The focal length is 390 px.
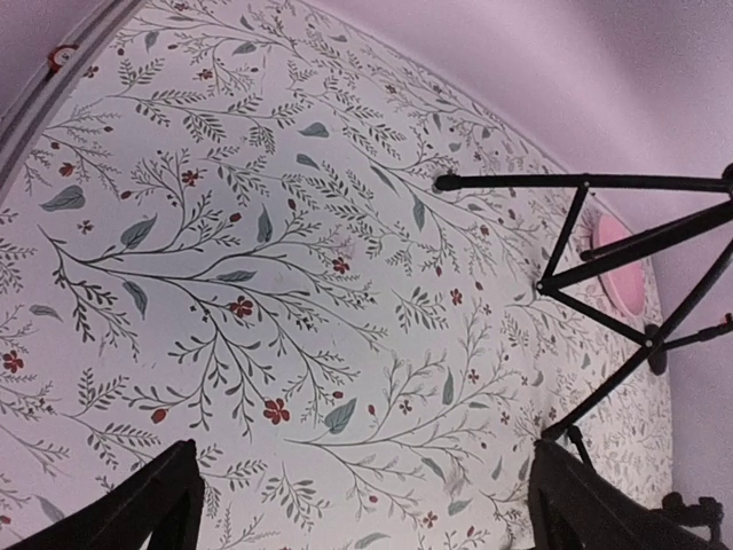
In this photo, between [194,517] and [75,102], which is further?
[75,102]

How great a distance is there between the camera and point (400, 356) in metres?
0.318

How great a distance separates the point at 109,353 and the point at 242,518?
136 mm

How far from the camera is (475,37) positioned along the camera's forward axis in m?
0.459

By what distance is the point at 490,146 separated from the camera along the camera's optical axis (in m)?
0.511

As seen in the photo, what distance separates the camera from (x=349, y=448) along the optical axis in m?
0.268

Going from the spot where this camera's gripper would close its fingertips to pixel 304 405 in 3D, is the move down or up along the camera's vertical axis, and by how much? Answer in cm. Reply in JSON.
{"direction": "down", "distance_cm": 4.3}

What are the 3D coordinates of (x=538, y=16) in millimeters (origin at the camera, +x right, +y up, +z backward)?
(234, 338, -409)

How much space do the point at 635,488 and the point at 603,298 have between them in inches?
13.31

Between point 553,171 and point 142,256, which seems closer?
point 142,256

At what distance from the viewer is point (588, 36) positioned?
1.368 feet

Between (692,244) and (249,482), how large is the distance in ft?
3.499

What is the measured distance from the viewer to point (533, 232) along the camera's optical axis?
1.625 feet

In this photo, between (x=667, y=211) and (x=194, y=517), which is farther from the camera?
(x=667, y=211)

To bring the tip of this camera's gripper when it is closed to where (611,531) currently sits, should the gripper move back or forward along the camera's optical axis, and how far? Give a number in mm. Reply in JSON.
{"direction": "back", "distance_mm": 41}

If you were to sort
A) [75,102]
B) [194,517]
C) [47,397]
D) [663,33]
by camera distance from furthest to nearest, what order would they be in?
[663,33]
[75,102]
[47,397]
[194,517]

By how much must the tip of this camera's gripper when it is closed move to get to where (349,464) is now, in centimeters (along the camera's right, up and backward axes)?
(-1.0, -9.1, -17.0)

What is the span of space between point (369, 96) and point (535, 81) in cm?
29.0

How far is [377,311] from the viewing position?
32.1 centimetres

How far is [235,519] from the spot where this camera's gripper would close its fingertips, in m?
0.180

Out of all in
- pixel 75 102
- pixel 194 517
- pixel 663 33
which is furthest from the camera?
pixel 663 33

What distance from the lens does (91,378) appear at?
0.193 meters

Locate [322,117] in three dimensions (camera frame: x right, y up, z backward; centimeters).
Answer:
(-4.0, 14.9, -36.1)

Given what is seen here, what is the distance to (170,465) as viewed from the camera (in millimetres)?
77

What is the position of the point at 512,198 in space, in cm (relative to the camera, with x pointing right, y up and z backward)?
(20.1, 9.6, -49.3)

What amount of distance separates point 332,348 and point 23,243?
0.777ft

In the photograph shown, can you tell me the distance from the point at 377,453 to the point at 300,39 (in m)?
0.422
